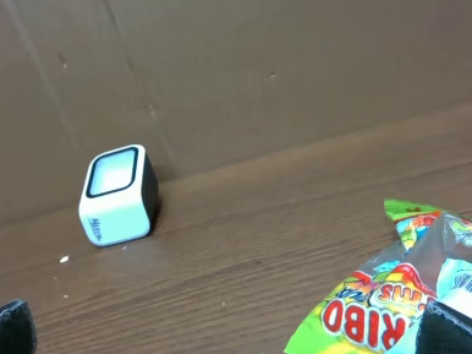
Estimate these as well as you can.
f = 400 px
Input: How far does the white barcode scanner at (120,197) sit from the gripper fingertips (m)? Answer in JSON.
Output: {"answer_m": 0.433}
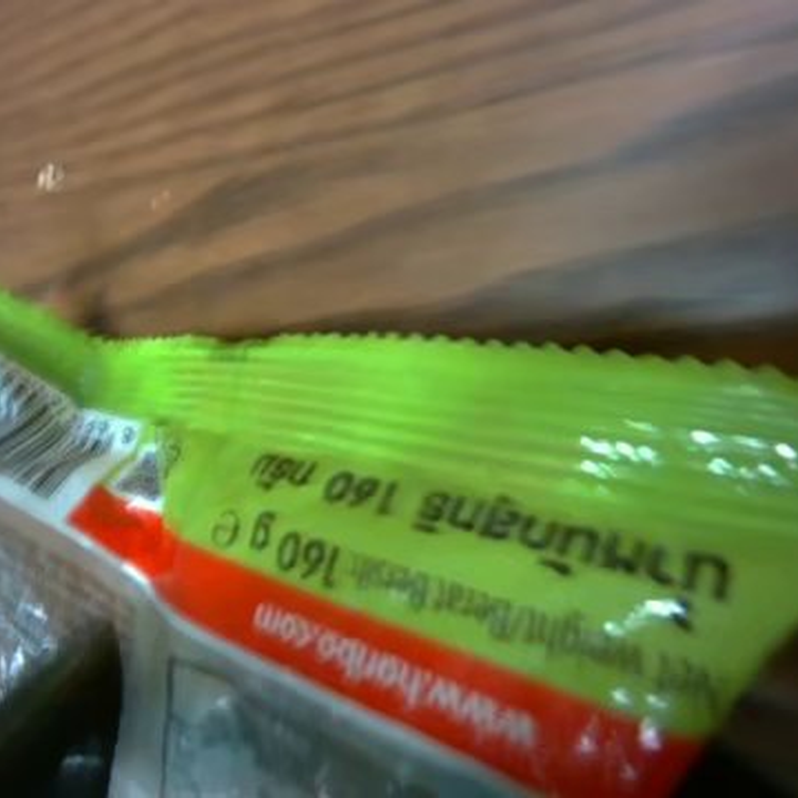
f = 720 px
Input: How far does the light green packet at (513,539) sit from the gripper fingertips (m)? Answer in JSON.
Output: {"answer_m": 0.034}
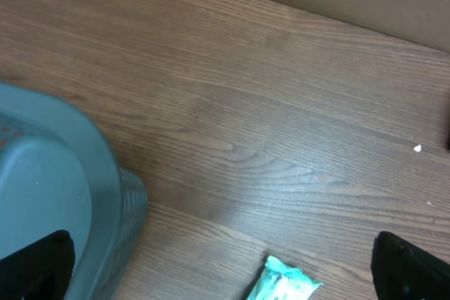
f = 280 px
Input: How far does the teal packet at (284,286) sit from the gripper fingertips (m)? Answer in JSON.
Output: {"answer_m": 0.343}
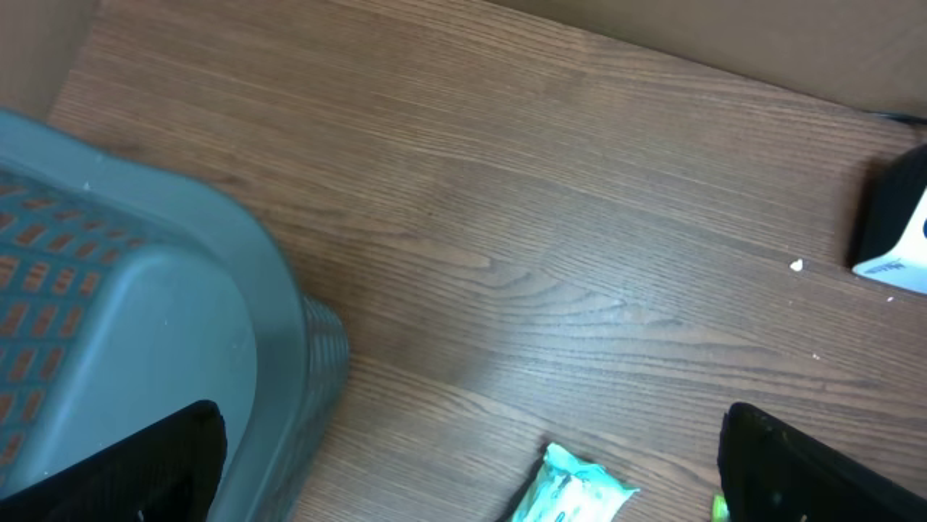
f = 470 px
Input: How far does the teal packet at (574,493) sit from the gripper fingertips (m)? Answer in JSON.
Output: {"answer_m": 0.343}
